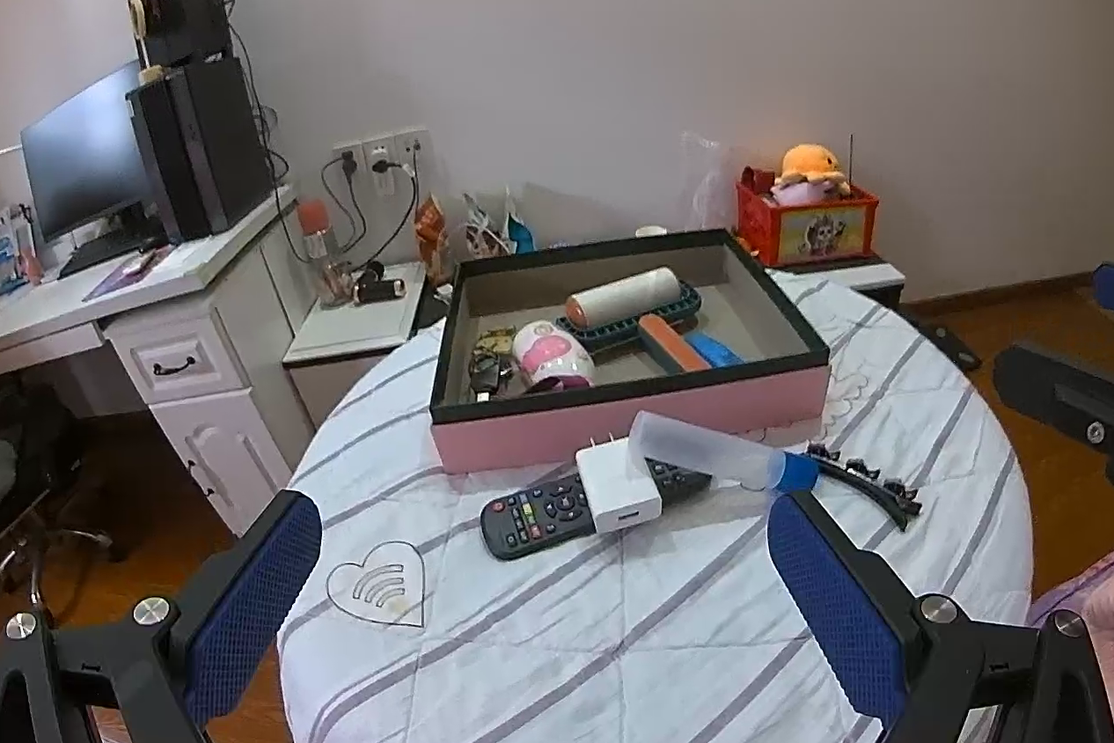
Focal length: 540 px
Question: Sorting the lint roller and the white charger by pixel row counted from the top, largest first, which ends up first in the list: the lint roller or the white charger?
Answer: the white charger

Question: If you sort the black remote and the black hair clip by x ascending, which is at index 0, the black remote or the black hair clip?
Answer: the black remote

Question: If every pixel's x were replaced by width minus x, which side would the black hair clip land on, left or right?
Answer: left

Question: If this photo were converted to a disparity image with closer points shown lighter, which would be darker, the black remote or the lint roller?
Answer: the lint roller

Question: Scanning this photo from top to bottom, which do you reach first, the lint roller or the black hair clip?
Answer: the lint roller

Question: Someone meant to say 'the left one' of the blue cap at column 799, row 473 and the black remote, as the camera sees them, but said 'the right one' by mistake. Which did they intend, the black remote or the blue cap at column 799, row 473?
Answer: the black remote

